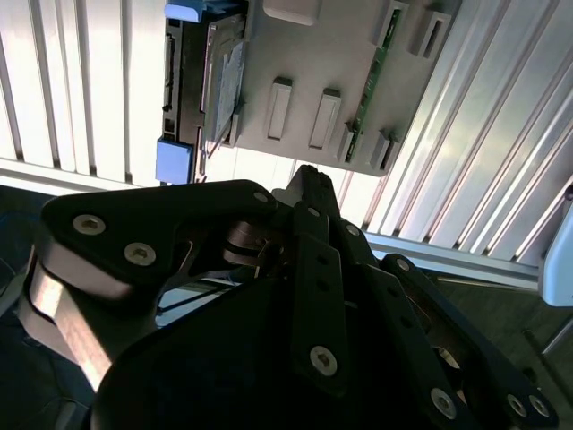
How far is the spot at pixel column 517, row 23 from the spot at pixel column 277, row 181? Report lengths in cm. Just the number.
26.2
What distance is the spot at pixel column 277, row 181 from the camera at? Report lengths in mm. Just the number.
394
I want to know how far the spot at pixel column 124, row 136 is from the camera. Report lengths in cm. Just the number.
37.3
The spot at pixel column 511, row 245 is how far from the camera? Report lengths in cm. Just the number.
43.0
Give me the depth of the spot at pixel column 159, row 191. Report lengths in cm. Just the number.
9.8
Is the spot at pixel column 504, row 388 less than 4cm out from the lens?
Nope
